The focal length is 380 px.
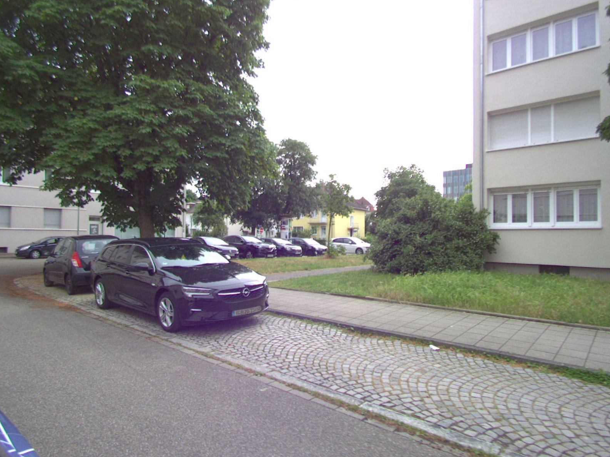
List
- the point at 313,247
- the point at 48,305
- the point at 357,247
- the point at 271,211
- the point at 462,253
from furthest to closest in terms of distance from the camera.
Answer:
the point at 271,211, the point at 357,247, the point at 313,247, the point at 462,253, the point at 48,305

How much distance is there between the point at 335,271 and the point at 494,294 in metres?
8.76

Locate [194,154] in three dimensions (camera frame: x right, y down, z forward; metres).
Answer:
(-4.26, -2.75, 14.69)

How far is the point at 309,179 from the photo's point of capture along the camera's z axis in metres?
54.1

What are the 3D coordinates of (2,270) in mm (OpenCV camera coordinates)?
(-13282, 1784, 16651)

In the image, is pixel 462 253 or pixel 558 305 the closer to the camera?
pixel 558 305

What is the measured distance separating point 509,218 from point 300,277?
25.4ft

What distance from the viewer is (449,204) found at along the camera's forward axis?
12880 mm

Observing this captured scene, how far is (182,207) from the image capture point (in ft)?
58.9

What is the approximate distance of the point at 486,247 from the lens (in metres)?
13.0

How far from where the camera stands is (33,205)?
27725 millimetres

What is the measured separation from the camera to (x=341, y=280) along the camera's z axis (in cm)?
1121

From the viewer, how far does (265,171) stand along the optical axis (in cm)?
1927

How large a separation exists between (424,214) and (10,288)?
13.6 metres

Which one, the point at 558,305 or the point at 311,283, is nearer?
the point at 558,305

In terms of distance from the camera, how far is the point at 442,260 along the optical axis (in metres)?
12.6

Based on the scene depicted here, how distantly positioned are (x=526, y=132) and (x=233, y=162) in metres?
11.8

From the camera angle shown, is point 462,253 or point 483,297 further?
point 462,253

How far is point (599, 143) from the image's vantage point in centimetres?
1191

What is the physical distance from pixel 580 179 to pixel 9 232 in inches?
1293

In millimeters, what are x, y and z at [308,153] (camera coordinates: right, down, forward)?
(505, -9786, 51000)

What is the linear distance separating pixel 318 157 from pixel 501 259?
39.7m

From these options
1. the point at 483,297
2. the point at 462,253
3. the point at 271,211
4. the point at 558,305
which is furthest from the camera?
the point at 271,211
